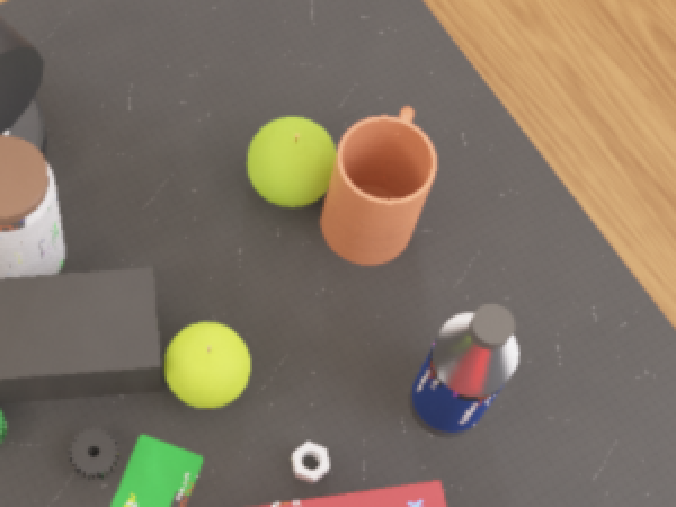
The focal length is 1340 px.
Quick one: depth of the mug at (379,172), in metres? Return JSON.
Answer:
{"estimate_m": 1.146}
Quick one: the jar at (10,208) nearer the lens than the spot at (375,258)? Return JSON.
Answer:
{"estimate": true}
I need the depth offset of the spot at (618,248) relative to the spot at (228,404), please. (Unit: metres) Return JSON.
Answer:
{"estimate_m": 0.971}
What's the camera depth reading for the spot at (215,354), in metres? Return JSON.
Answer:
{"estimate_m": 1.023}
